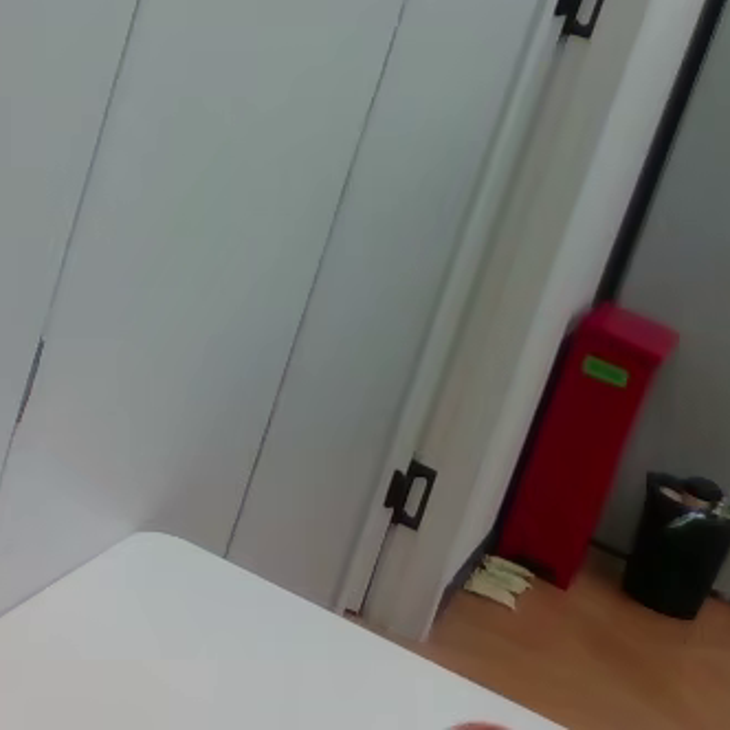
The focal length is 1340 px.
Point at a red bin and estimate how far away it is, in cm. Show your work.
Location: (588, 434)
Edge pixels: (525, 564), (632, 313)
Apparent size = √((632 - 525)² + (564 - 313)²) = 273 px
Real size ≈ 63.8 cm
Depth = focal length · real size / apparent size = 1340 · 63.8 / 273 = 313.2 cm
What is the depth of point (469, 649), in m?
2.733
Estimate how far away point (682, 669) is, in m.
2.959
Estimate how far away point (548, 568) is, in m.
3.129
